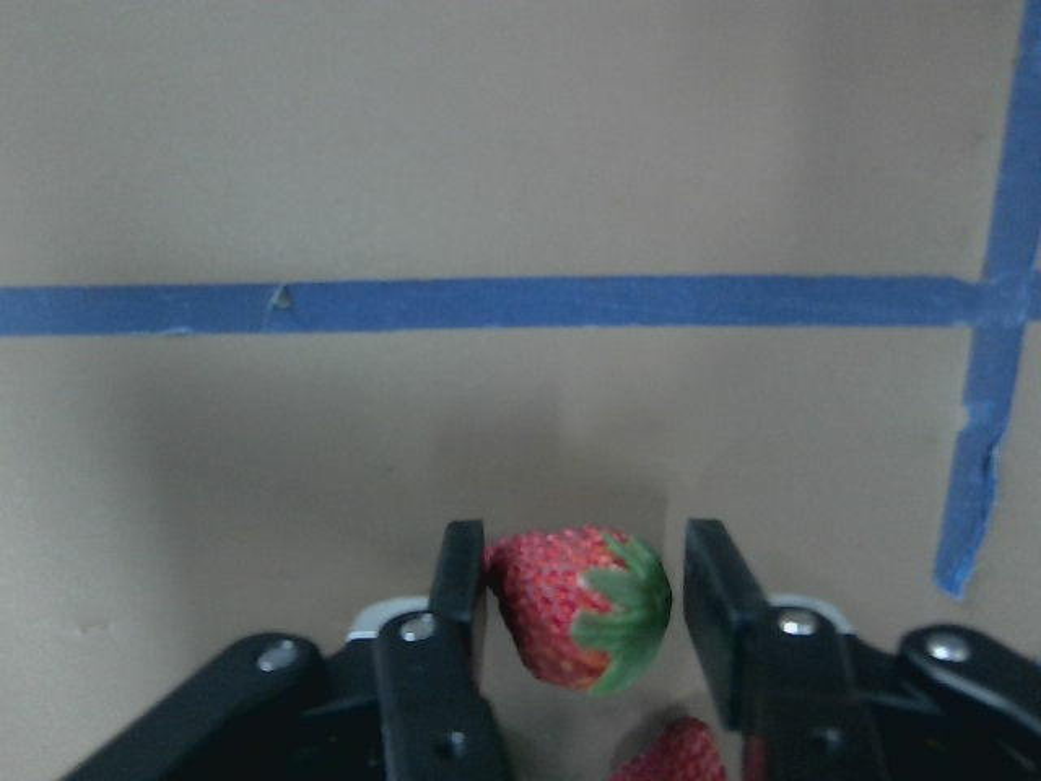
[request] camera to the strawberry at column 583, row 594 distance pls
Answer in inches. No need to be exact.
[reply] Approximately 5in
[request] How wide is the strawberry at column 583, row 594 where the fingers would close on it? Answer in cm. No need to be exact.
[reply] Approximately 3cm
